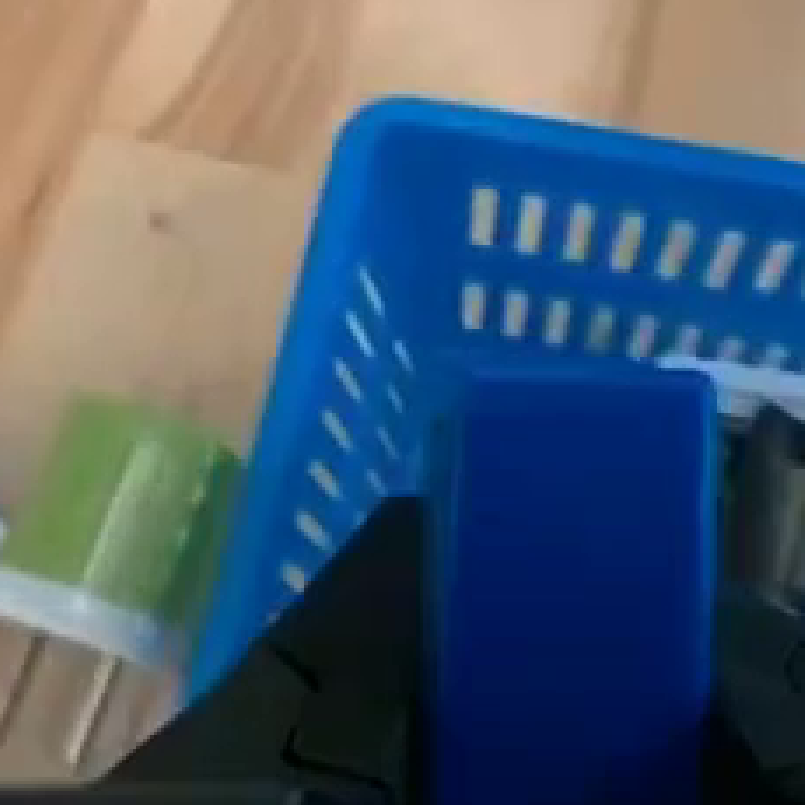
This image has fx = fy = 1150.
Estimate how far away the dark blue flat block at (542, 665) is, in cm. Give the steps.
True span ≈ 1.7 cm
Endpoints: (432, 665), (708, 665)
Span in the image = 708 - 432 = 276 px
Depth = focal length × true span / span in the image = 1150 × 1.7 / 276 = 7.1 cm
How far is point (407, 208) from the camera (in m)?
0.166
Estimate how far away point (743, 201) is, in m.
0.153
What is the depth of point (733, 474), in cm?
17.0
